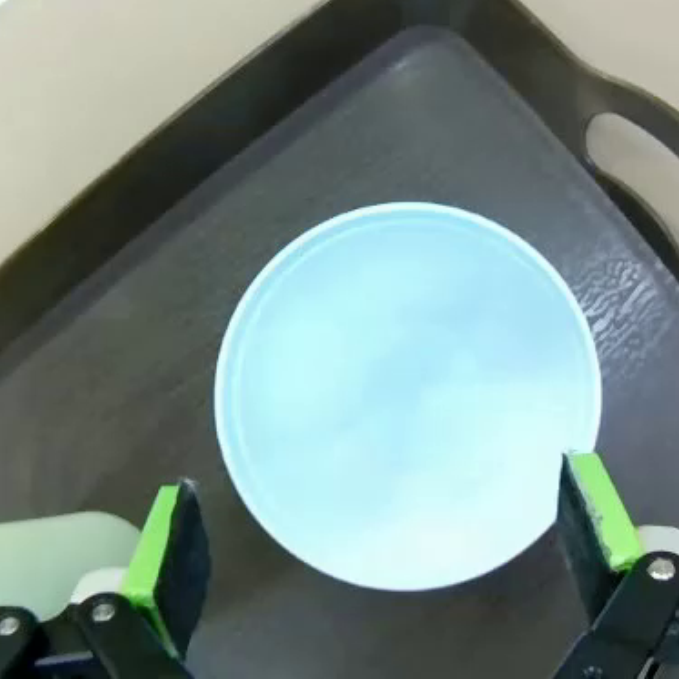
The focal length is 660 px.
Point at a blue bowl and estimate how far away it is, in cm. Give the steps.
Position in the image: (408, 370)
Opposite edges: (313, 565), (496, 225)
Span in pixels = √((496 - 313)² + (565 - 225)²) = 386 px
Physical span ≈ 11.3 cm
Depth = focal length · physical span / span in pixels = 660 · 11.3 / 386 = 19.3 cm
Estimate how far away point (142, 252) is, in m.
0.258
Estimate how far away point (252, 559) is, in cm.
23.5
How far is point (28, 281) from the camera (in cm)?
25.0
